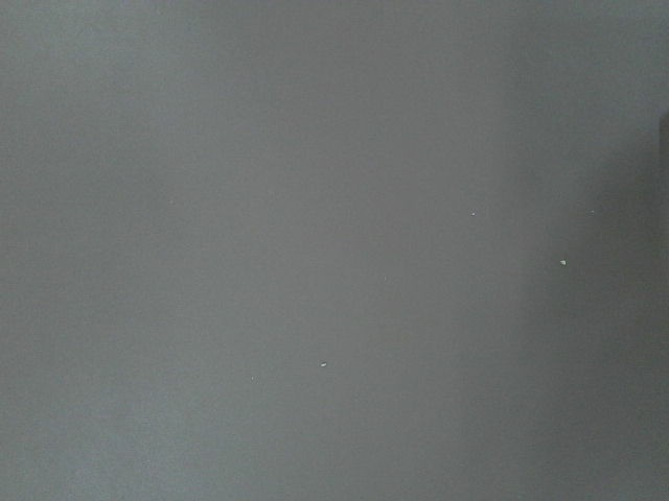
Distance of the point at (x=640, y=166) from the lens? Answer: 13 in
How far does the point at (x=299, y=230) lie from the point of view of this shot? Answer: 13 in
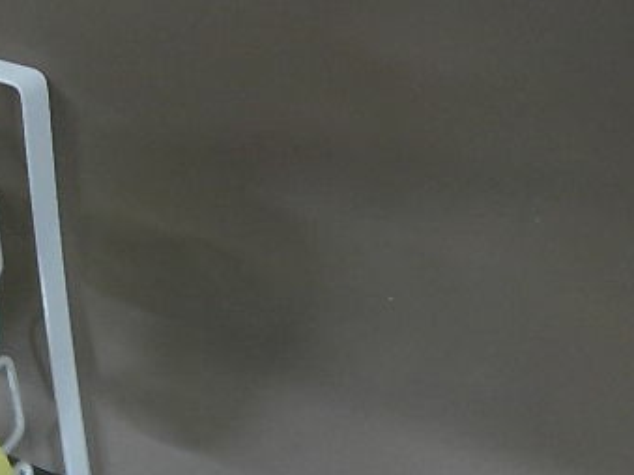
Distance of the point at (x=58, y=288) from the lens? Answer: 14 in
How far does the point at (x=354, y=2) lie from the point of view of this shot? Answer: 10 in
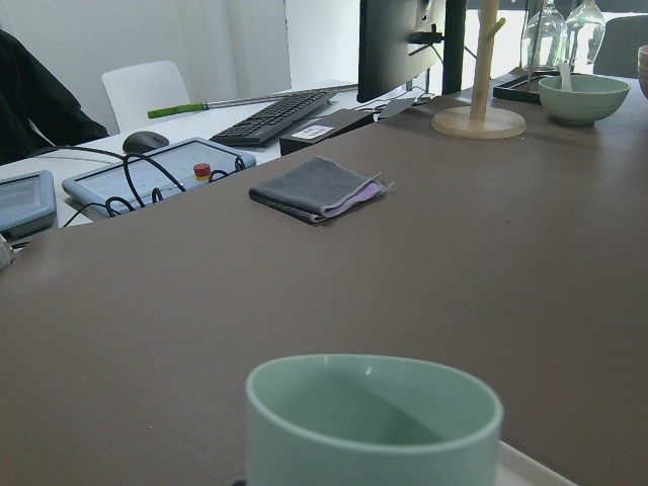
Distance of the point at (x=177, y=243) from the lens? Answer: 19 in
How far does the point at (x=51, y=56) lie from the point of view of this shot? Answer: 83 in
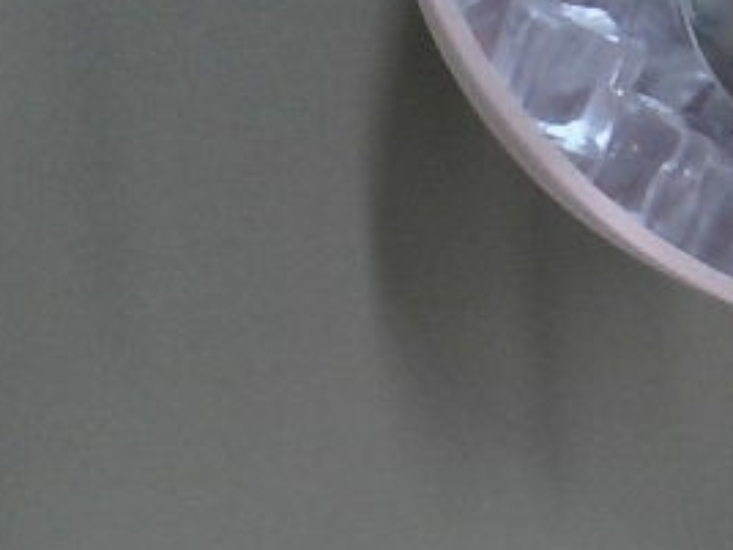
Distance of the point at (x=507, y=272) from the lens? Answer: 12 in
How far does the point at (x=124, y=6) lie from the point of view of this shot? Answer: 12 in
